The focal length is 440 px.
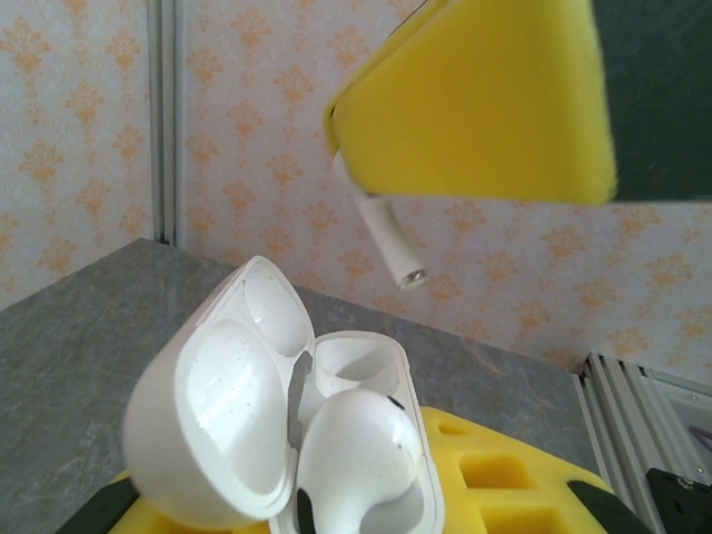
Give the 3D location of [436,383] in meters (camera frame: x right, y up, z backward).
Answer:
(0.107, -0.144, -0.545)

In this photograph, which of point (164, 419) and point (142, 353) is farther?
point (142, 353)

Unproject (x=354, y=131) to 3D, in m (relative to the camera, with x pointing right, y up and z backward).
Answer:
(0.001, 0.022, -0.070)

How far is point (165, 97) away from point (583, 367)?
757 millimetres

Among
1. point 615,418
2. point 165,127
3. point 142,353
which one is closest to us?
point 142,353

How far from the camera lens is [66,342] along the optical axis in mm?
487

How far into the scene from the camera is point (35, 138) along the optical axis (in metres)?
0.497

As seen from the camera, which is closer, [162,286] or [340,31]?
[340,31]

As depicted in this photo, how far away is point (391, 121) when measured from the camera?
0.066m

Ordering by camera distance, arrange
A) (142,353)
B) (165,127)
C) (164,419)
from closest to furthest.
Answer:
(164,419)
(142,353)
(165,127)

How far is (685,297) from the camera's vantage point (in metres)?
0.600

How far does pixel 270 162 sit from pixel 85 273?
1.015 ft

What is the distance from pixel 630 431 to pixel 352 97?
0.625 meters

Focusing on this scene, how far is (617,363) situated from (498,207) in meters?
0.305

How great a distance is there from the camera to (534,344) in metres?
0.689

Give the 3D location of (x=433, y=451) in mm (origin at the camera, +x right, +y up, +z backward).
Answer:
(13, -28, -67)

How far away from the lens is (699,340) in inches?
24.45

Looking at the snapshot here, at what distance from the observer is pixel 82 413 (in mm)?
412

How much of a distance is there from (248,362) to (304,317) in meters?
0.029

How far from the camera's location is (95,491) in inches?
13.80

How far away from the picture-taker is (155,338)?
1.707 ft

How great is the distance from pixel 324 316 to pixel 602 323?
0.413 m

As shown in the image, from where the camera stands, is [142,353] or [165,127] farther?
[165,127]
